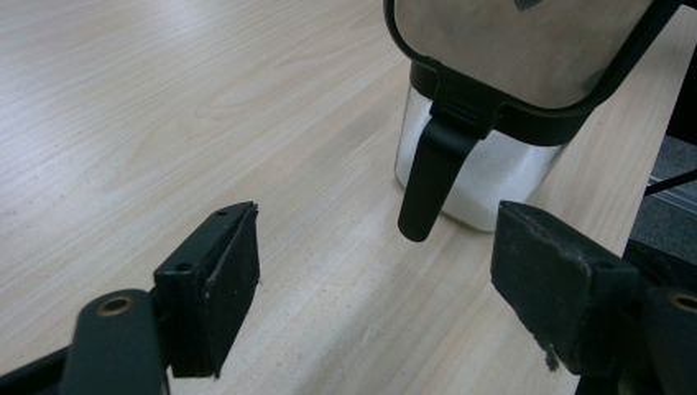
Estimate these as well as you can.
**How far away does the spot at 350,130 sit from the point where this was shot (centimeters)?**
24.2 centimeters.

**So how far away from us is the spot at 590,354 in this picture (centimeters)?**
6.9 centimeters.

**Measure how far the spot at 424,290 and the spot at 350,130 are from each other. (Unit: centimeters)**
11.9 centimeters.

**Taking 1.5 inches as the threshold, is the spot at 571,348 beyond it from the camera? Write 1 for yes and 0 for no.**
1

